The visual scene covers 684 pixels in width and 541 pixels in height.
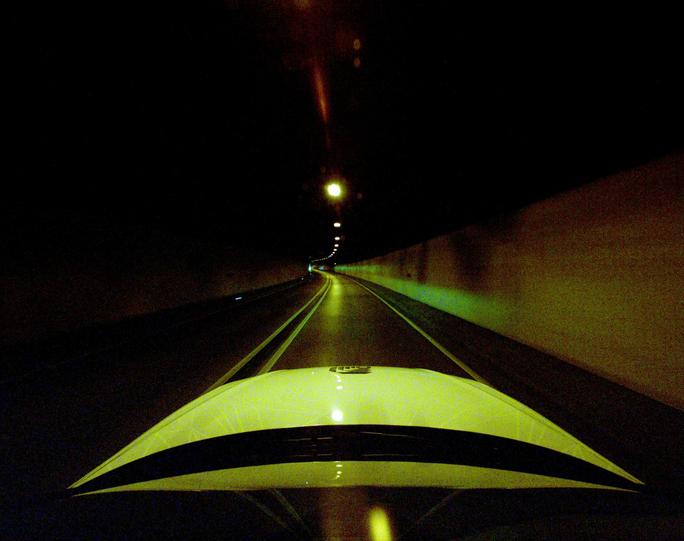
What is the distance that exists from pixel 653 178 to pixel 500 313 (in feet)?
11.0

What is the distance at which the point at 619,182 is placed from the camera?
319 centimetres

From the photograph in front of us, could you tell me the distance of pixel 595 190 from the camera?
11.4 feet

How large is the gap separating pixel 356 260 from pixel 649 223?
4273 centimetres

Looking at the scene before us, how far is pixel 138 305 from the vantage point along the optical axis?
7.69 m

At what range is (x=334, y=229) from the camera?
2182cm

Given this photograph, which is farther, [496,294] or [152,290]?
[152,290]

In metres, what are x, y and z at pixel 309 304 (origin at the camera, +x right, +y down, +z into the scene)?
(-1.66, 1.57, 11.41)

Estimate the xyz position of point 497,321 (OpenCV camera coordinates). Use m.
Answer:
(3.36, 1.15, 5.70)

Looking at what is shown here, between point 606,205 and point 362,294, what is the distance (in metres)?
12.7

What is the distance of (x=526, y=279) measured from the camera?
4811 mm

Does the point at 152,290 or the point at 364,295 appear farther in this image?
the point at 364,295

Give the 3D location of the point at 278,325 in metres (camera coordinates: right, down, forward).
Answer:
(-1.89, 1.56, 7.13)

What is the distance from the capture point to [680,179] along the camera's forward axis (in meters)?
2.59

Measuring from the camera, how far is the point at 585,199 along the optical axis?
11.9 ft

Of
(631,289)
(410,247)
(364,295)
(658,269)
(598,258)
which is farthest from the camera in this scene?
(364,295)

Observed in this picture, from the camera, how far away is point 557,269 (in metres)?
4.10

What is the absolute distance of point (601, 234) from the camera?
3.39m

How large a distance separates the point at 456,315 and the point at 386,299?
5649mm

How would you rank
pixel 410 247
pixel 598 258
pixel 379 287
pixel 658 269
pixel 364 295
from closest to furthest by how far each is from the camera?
pixel 658 269
pixel 598 258
pixel 410 247
pixel 364 295
pixel 379 287

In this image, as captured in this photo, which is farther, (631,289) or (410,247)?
(410,247)

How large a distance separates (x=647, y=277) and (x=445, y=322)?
413 cm

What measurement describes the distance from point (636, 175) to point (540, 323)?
2.49m
